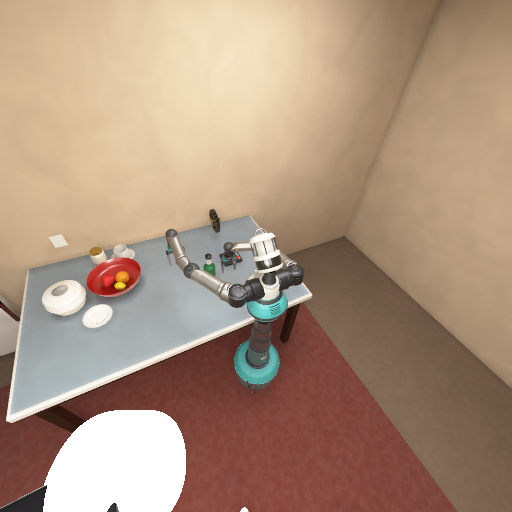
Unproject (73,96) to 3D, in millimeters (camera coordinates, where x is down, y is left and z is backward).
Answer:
(-886, 1014, -1413)

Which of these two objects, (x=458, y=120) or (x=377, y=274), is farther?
(x=377, y=274)

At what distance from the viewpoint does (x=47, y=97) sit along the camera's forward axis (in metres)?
1.369

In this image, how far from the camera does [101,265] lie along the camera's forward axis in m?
1.920

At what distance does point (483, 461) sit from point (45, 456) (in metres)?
3.234

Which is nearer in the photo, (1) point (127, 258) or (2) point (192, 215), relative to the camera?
(1) point (127, 258)

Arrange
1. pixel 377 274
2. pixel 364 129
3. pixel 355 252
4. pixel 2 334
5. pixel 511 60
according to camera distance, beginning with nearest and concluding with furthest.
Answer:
pixel 511 60
pixel 2 334
pixel 364 129
pixel 377 274
pixel 355 252

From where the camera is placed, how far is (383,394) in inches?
88.33

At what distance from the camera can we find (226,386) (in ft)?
7.195

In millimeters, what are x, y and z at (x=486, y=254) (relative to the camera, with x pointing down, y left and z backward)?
(-13, -2025, -2235)

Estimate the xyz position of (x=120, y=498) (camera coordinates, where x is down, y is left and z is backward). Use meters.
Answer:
(0.171, 0.096, -0.179)

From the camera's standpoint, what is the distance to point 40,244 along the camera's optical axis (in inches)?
73.20

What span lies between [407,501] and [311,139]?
287.6 cm

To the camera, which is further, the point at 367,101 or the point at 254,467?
the point at 367,101

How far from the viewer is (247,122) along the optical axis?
1.962 m

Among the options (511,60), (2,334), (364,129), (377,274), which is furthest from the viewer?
(377,274)

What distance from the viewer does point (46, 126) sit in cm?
144.5

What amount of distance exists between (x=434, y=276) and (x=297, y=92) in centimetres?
229.3

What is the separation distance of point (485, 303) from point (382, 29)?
2.498 metres

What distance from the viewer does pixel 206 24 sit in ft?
4.819

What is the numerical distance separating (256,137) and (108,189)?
1.197 meters

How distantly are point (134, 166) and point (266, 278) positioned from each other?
1281 mm

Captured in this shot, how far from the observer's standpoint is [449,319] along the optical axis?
106.22 inches
